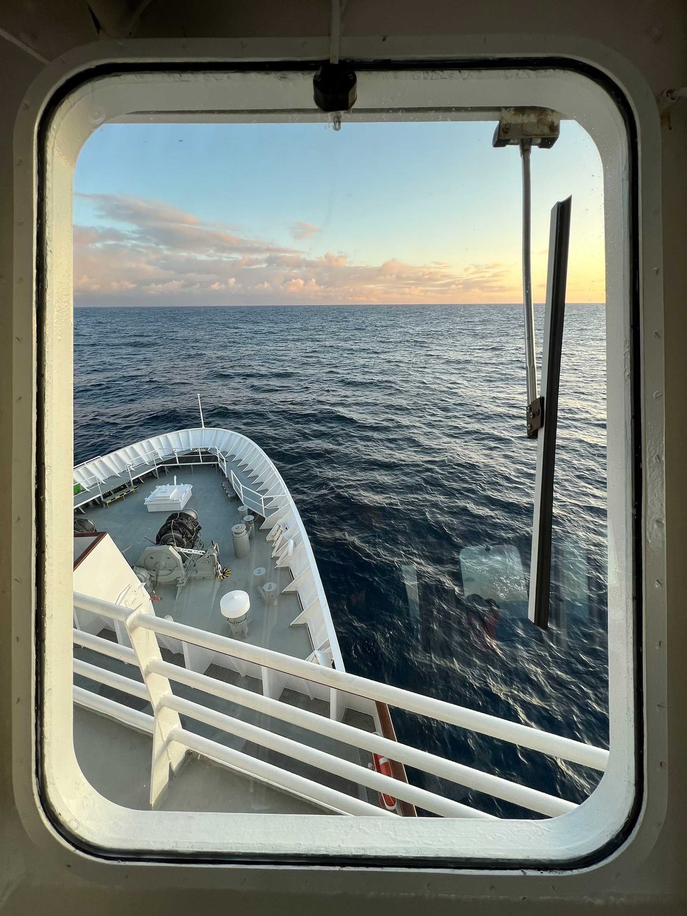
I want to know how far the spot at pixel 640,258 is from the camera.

around 140 cm

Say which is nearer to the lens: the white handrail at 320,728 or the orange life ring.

the white handrail

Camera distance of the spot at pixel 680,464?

around 140 cm

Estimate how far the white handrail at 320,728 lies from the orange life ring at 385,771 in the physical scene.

around 265 cm

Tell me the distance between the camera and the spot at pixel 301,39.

around 137 cm

